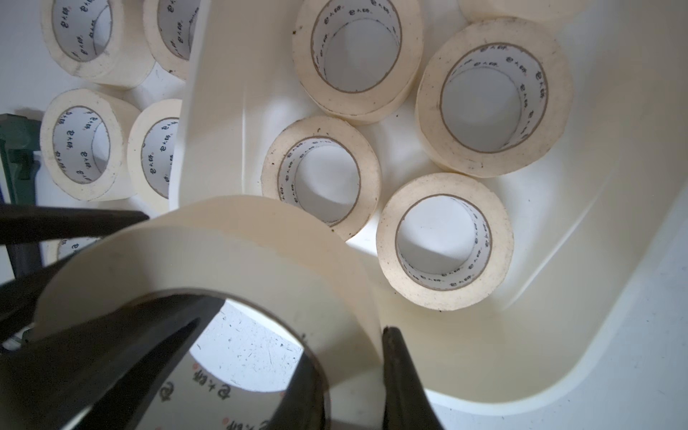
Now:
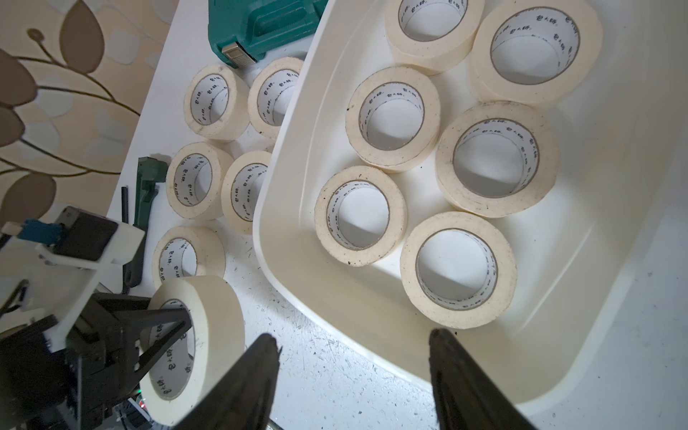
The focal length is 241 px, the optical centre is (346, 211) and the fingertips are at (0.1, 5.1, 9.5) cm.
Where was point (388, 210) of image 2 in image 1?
[358, 175]
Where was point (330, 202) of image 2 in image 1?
[282, 168]
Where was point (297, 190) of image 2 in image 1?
[234, 154]
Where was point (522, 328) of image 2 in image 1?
[514, 300]
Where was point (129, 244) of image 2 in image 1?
out of view
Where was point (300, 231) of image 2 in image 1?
[247, 208]
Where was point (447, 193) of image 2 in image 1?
[432, 149]
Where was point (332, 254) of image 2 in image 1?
[290, 236]
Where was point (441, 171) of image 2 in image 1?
[424, 120]
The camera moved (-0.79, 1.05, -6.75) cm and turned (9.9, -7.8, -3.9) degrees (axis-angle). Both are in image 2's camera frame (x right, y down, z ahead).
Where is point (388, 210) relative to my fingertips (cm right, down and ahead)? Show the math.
In image 1: (358, 175)
Lens distortion: small, but non-square pixels can throw off triangulation
Depth ≈ 28.4 cm
Right of the camera = (x - centre x) · depth / focal length = (388 - 346) · 28.4 / 241 = 4.9 cm
Down from the camera = (y - centre y) · depth / focal length = (210 - 211) · 28.4 / 241 = -0.1 cm
Offset = (right, down, depth) - fingertips = (4.9, -0.1, 28.4) - (0.1, 5.1, 9.5) = (4.8, -5.2, 18.9) cm
Between the fingers? no
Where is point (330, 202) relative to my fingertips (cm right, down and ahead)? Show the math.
In image 1: (282, 168)
Lens distortion: small
With the camera's turn undone = (282, 168) rotated by (-9.9, 7.8, 3.9) degrees = (318, 208)
Parallax in x = 318 - 330 = -12 px
Pixels from centre = 318 - 346 = -28 px
Depth = (focal length · move right - pixels from centre · move ahead) / parallax = (241 · (-0.79) - (-28) · (-6.75)) / (-12) = (-190.39 - 189) / (-12) = -379.39 / (-12) = 31.6 cm
Right of the camera = (x - centre x) · depth / focal length = (330 - 346) · 31.6 / 241 = -2.1 cm
Down from the camera = (y - centre y) · depth / focal length = (202 - 211) · 31.6 / 241 = -1.2 cm
Offset = (right, down, depth) - fingertips = (-2.1, -1.2, 31.6) - (0.1, 5.1, 9.5) = (-2.2, -6.3, 22.1) cm
Between the fingers? no
